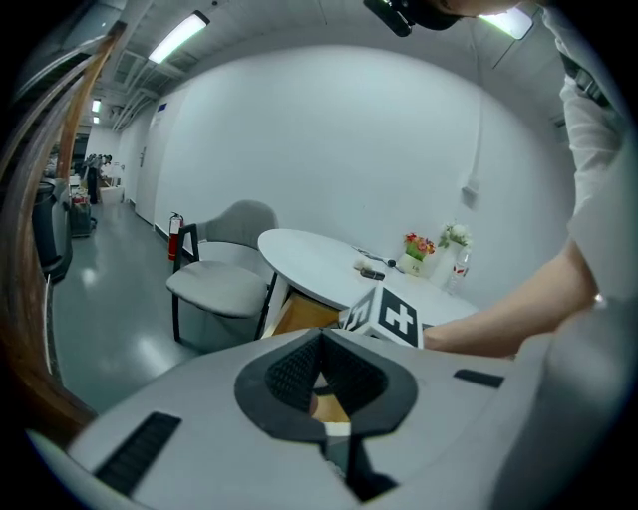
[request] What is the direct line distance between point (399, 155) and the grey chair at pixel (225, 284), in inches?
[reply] 43.0 inches
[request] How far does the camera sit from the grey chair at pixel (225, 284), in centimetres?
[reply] 63.0 centimetres
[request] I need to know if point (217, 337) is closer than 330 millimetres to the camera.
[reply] nope
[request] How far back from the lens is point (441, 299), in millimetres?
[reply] 470 millimetres
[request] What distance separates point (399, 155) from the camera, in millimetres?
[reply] 665 millimetres
